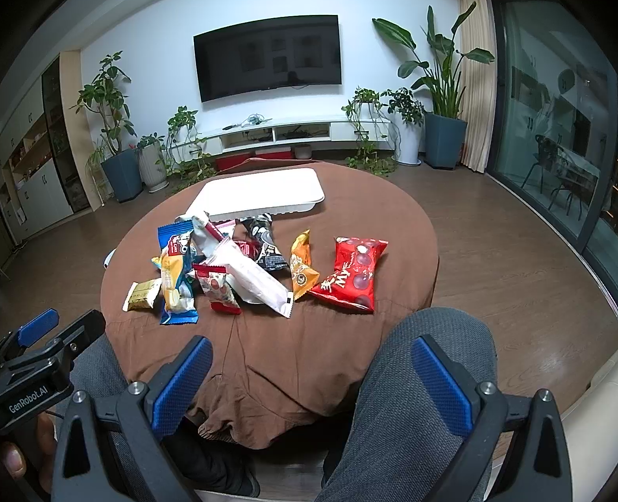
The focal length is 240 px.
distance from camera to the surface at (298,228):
44.8 centimeters
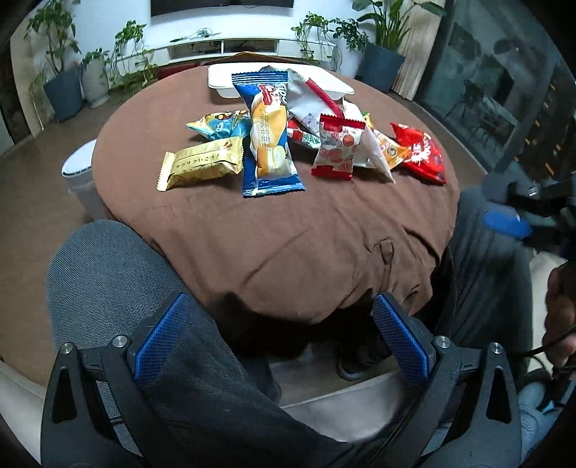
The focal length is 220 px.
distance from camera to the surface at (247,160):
18.4 centimeters
